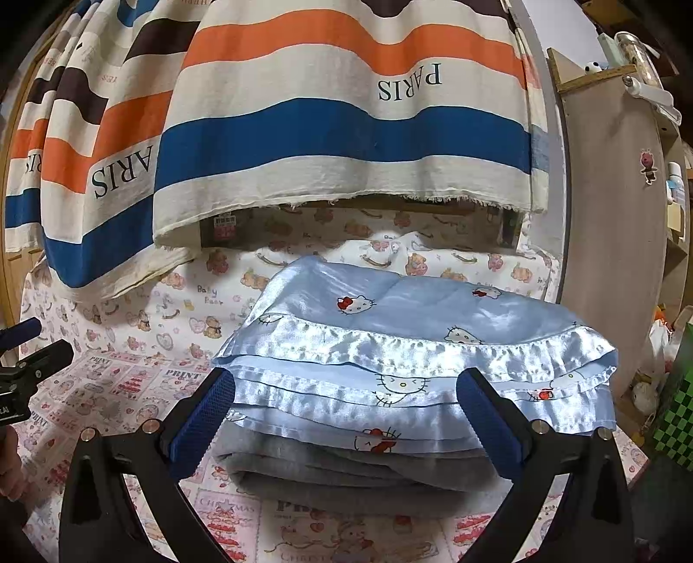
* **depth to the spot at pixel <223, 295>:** 32.2 cm
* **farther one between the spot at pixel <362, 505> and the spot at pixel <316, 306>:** The spot at pixel <316, 306>
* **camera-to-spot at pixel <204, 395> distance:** 8.1 cm
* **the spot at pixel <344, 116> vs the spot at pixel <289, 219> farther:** The spot at pixel <289, 219>
